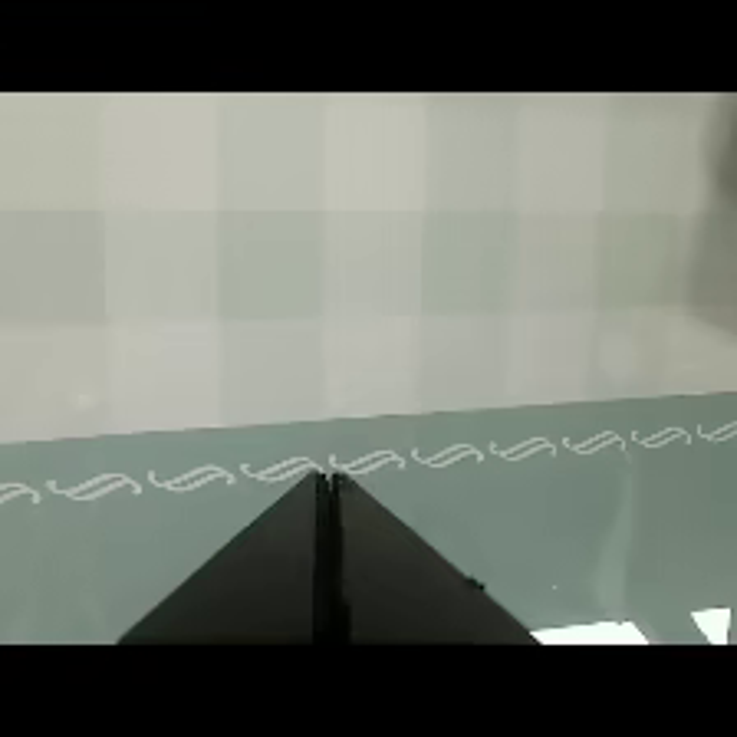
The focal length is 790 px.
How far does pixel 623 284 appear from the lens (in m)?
0.335

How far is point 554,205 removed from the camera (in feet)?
1.042

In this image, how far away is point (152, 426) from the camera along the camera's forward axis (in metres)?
0.288

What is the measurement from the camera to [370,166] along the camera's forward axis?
293mm

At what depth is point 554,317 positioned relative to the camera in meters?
0.328

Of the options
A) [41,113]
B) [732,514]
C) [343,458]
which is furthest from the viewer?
[732,514]

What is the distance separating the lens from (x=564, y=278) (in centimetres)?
32.6

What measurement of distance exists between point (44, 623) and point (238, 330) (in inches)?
5.07

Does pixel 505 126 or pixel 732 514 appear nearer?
pixel 505 126

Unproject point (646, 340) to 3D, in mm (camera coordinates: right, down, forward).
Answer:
(132, -18, 344)

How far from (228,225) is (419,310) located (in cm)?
8.1

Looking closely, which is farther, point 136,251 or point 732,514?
point 732,514

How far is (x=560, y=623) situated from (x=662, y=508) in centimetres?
7.1

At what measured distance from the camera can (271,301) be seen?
0.292m

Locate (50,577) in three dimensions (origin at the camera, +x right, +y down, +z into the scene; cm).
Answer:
(-10.6, 7.1, 28.7)

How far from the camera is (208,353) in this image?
0.289m

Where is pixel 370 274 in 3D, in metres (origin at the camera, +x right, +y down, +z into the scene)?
(0.010, -0.041, 0.301)

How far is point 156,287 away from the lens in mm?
279

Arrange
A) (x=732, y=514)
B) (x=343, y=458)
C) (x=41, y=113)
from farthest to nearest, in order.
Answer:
1. (x=732, y=514)
2. (x=343, y=458)
3. (x=41, y=113)

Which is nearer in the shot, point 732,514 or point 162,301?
point 162,301

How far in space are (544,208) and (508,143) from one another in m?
0.030

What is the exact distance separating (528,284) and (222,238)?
125 millimetres

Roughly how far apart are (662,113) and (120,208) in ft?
0.721
